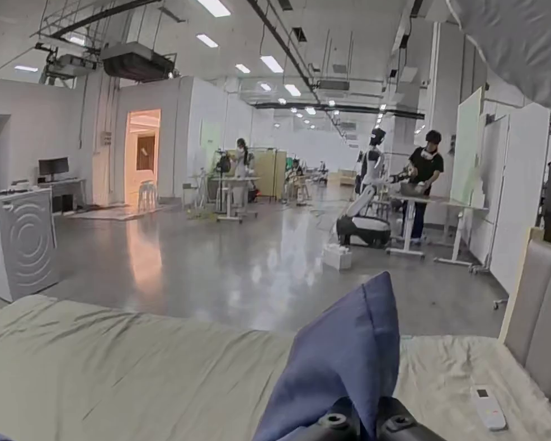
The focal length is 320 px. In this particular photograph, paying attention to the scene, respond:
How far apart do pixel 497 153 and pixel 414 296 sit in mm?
1969

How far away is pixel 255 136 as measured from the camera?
24.402 ft

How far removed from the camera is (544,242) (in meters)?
0.672

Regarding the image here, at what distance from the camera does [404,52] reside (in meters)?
6.141

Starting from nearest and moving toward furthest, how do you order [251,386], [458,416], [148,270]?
1. [458,416]
2. [251,386]
3. [148,270]

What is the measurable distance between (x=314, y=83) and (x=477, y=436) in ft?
26.778

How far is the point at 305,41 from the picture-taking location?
7.280 meters

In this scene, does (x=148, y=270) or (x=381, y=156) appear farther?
(x=381, y=156)

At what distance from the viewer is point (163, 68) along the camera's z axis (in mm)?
6773

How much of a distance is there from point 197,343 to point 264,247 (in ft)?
10.121

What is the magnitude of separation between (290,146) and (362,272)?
477.7 centimetres

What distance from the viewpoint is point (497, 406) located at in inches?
19.58

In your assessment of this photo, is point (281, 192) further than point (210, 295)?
Yes

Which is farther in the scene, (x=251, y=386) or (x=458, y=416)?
(x=251, y=386)

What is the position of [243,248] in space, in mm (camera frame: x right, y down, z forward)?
(-408, 334, 3974)

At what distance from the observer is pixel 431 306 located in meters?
2.172

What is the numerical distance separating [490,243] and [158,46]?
766.4cm

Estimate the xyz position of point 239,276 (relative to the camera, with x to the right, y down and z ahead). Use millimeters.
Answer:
(-352, 515, 2982)

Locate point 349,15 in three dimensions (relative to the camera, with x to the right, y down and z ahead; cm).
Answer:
(129.0, -459.9, 611.2)

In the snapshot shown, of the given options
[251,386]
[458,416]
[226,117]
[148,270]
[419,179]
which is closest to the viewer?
[458,416]

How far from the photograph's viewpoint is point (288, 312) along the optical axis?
86.78 inches

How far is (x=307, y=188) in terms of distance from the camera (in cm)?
705.9

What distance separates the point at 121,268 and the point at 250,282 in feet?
4.928
